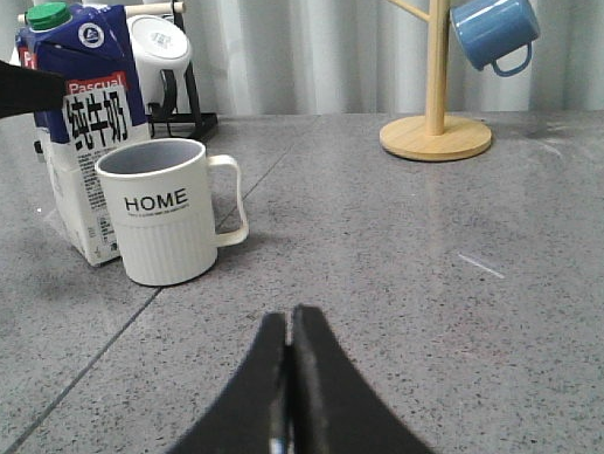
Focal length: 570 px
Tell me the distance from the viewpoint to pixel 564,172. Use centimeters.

About 57.5 centimeters

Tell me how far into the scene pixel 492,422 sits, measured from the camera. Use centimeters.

About 30.8 centimeters

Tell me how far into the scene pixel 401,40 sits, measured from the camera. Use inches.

About 30.3 inches

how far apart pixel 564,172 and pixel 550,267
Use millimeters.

About 184 millimeters

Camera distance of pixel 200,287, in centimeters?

About 44.8 centimeters

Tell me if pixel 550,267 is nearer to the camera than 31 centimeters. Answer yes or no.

No

